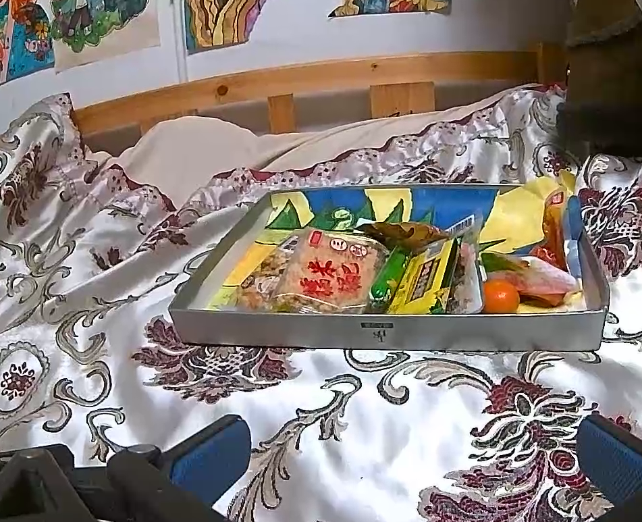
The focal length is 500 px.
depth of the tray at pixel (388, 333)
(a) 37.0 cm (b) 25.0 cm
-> a
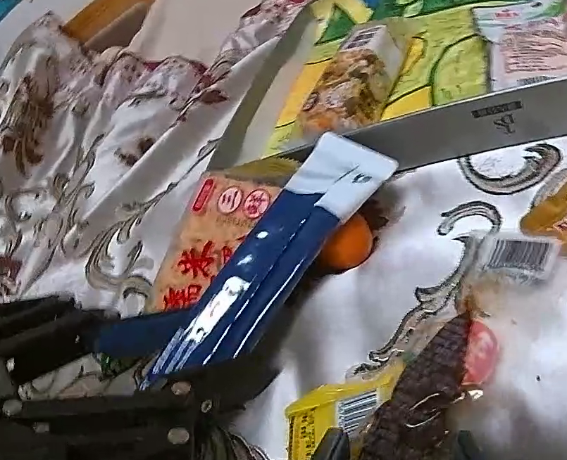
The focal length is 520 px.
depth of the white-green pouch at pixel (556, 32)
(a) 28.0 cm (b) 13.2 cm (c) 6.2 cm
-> a
